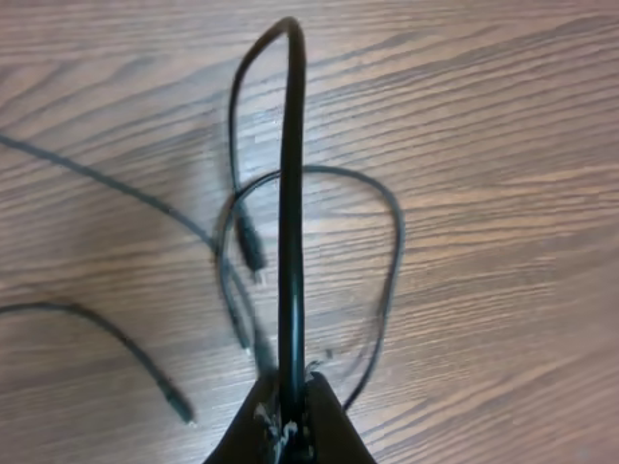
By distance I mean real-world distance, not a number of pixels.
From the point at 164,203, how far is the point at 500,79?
10.62 inches

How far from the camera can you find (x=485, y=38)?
1.102 feet

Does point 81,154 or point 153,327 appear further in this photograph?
point 153,327

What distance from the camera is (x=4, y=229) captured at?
0.875 feet

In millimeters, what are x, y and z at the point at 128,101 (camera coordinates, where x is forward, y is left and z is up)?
(278, 117, 84)

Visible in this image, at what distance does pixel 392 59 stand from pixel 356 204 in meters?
0.11

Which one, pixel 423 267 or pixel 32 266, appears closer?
pixel 32 266

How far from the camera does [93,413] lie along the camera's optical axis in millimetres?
289

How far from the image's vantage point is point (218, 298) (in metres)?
0.30

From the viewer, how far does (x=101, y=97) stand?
274 mm

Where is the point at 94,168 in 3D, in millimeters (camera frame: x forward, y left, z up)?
(277, 138, 41)

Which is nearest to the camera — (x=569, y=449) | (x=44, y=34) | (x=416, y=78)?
(x=44, y=34)

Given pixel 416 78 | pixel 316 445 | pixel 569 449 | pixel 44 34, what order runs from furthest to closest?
pixel 569 449, pixel 416 78, pixel 44 34, pixel 316 445

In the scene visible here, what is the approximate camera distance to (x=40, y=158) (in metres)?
0.27

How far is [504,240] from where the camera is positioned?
1.171 ft

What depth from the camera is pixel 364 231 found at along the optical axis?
0.33 metres

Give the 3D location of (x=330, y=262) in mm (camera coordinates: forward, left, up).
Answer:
(322, -16, -22)

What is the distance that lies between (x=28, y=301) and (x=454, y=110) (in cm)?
32.7

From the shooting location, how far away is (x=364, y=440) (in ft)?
1.12

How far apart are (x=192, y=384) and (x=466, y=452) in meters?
0.24

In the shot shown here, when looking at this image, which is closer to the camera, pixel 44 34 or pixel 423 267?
pixel 44 34

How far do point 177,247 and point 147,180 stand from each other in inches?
1.92

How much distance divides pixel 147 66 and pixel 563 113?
1.057ft
